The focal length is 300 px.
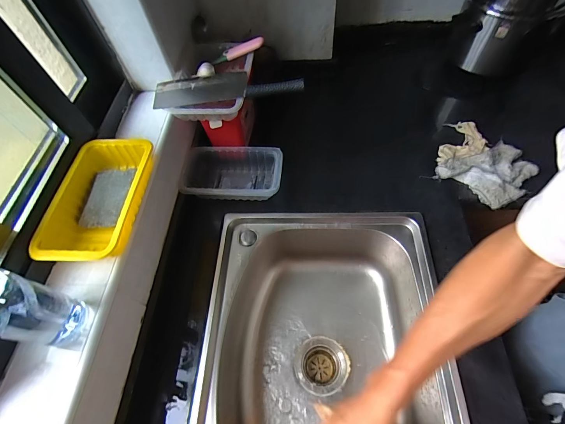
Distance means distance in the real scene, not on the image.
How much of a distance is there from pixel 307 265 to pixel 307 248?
44 millimetres

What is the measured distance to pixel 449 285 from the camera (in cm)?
33.8

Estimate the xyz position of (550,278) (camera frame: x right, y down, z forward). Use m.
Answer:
(0.268, 0.066, 0.297)

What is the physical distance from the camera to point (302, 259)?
0.73m

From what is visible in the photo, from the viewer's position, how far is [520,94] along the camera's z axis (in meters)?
0.78

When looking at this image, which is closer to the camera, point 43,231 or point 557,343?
point 43,231

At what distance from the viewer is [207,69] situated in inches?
24.50

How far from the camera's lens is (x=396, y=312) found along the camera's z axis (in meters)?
0.65

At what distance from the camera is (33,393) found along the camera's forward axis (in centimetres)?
35.9

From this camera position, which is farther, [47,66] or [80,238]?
[47,66]

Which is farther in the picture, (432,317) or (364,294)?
(364,294)

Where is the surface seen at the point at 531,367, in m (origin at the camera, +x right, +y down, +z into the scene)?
(0.462, 0.289, 0.551)

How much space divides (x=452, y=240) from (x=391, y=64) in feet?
1.77

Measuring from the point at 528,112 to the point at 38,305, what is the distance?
1.09m

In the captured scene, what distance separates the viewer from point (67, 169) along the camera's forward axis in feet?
1.62

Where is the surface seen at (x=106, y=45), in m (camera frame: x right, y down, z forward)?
(-0.331, -0.313, 0.558)

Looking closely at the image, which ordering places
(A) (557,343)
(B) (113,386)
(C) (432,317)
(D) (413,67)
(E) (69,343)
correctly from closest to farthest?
(C) (432,317) → (E) (69,343) → (B) (113,386) → (A) (557,343) → (D) (413,67)

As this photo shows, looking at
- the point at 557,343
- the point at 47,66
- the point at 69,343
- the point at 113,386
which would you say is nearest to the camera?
the point at 69,343

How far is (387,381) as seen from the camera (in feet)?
1.10

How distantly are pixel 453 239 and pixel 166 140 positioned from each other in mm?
598

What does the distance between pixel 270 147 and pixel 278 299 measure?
0.36 m

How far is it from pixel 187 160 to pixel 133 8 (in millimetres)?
281

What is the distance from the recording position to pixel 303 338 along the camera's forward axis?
676 millimetres
